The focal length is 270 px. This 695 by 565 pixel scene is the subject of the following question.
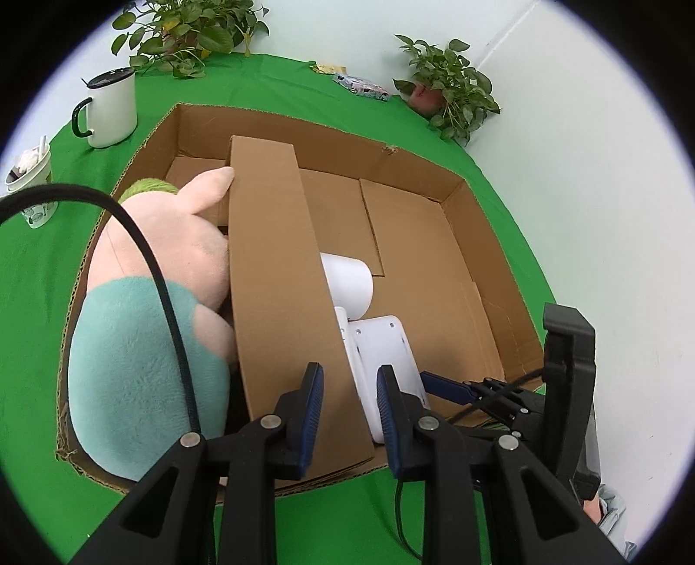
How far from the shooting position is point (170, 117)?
189 millimetres

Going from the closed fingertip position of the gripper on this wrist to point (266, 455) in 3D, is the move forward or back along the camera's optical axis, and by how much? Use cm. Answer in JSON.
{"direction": "back", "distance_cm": 6.6}

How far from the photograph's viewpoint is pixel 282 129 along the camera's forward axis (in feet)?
0.912

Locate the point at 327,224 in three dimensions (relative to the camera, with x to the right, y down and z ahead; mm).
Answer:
(-27, -93, 315)

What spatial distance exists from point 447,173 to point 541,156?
576 mm

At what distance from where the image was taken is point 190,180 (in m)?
0.255

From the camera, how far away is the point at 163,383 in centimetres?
8.7

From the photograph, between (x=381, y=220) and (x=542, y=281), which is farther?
(x=542, y=281)

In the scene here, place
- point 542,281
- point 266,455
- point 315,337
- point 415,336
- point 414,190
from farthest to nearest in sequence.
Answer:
point 542,281
point 414,190
point 415,336
point 315,337
point 266,455

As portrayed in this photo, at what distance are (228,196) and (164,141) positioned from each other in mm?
162

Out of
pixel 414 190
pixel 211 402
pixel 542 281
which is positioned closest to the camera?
pixel 211 402

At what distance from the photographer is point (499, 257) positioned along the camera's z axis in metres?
0.352

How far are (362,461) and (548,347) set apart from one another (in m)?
0.117

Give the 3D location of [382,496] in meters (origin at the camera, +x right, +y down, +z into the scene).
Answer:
(0.030, 0.179, 0.196)

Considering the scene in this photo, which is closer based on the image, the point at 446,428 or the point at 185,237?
the point at 446,428

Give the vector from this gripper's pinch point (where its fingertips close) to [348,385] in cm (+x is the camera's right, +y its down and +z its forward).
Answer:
(0.0, 1.2, 1.2)

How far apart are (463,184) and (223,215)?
41.3 centimetres

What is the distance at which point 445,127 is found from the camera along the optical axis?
2.622ft

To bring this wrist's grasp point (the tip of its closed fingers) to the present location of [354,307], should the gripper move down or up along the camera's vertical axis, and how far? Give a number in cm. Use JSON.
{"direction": "up", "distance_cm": 3.0}

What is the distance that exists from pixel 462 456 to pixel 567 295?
2.624 ft

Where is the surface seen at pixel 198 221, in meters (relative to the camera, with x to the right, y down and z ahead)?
(-0.091, -0.048, 0.137)

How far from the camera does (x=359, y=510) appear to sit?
18.1 centimetres

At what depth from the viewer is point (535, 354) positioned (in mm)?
292

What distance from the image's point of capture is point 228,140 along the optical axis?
0.268 m

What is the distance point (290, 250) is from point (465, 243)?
13.59 inches

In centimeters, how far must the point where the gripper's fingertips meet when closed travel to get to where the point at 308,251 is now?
8.4

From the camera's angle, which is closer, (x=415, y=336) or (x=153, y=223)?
(x=153, y=223)
